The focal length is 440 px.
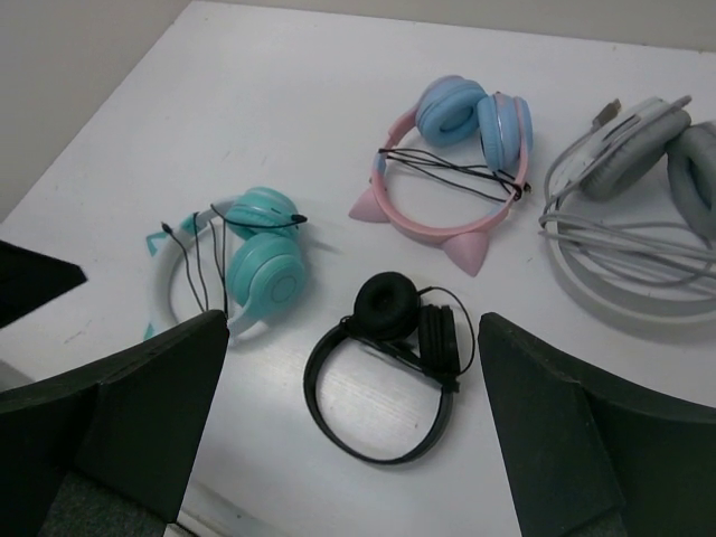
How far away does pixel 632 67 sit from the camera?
1.823ft

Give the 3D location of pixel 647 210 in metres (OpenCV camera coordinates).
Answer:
(0.298, -0.058, 0.464)

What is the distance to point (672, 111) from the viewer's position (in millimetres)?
405

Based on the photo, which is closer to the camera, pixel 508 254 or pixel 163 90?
pixel 508 254

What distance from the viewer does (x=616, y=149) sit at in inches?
16.00

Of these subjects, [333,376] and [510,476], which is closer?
[510,476]

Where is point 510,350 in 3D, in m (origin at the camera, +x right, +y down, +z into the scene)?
(0.038, 0.023, 0.117)

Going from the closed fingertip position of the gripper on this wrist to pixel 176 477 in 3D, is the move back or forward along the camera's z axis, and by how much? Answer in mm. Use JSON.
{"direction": "back", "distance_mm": 38}

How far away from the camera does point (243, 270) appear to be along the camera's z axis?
44.5 cm

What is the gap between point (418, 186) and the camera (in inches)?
21.17

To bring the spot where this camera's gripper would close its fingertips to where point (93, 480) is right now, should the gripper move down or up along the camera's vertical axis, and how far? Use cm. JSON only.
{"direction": "down", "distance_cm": 2.0}

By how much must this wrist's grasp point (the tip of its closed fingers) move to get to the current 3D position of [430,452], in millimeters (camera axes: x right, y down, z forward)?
(63, 153, 252)

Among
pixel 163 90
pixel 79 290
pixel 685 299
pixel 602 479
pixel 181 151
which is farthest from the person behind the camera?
pixel 163 90

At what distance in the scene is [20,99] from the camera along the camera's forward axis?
635 mm

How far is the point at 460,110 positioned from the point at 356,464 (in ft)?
1.300

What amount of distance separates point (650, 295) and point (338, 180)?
37.2 cm

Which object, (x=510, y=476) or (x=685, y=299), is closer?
(x=510, y=476)

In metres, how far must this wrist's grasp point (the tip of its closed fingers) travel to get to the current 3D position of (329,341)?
0.310

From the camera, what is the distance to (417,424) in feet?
1.354

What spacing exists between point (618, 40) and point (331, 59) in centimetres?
40.3

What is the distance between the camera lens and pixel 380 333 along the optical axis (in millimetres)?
420

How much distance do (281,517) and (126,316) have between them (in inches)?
12.16

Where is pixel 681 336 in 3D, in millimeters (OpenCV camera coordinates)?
(291, 66, 402)

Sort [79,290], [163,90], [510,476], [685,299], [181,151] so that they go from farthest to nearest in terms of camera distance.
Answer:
[163,90] > [181,151] > [79,290] > [685,299] > [510,476]

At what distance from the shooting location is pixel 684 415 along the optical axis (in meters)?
0.064

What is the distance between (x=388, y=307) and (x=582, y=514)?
34.7cm

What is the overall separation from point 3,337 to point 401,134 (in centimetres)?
57.5
